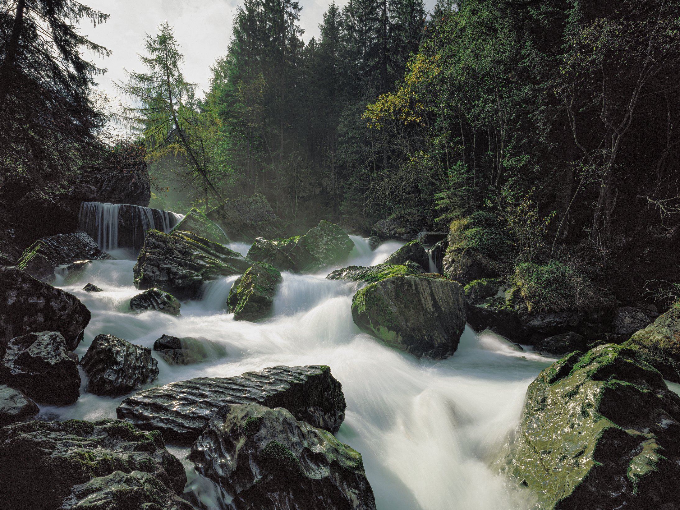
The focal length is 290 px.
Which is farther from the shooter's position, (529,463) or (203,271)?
(203,271)

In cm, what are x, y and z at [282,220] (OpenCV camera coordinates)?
(-451, -277, 2326)

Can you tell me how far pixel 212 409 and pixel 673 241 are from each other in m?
12.9

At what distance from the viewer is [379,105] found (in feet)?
50.3

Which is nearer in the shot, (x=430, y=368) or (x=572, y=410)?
(x=572, y=410)

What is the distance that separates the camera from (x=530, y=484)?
2.37 m

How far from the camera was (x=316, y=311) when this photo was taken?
24.2ft

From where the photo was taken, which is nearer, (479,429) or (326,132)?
(479,429)

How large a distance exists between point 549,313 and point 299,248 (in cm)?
918

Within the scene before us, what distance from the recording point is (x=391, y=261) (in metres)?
10.6

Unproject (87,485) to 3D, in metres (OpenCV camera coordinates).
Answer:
(-1.31, 1.20, 1.54)

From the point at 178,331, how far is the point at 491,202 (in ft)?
37.6

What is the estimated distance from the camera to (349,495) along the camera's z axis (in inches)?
81.7

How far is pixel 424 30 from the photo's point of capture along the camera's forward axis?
1348 cm

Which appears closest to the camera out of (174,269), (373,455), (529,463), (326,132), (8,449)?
(8,449)

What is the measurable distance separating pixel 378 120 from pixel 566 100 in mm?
11862

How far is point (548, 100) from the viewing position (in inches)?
392

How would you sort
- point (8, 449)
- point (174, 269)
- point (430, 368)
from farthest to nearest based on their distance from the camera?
1. point (174, 269)
2. point (430, 368)
3. point (8, 449)

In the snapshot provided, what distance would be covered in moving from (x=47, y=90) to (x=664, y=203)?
17503 mm

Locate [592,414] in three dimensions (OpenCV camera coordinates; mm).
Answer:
(2170, 1367, 2325)

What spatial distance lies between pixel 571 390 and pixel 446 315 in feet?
12.0

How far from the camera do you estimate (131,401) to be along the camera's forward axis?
3.01 metres

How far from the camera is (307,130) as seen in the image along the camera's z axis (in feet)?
94.0
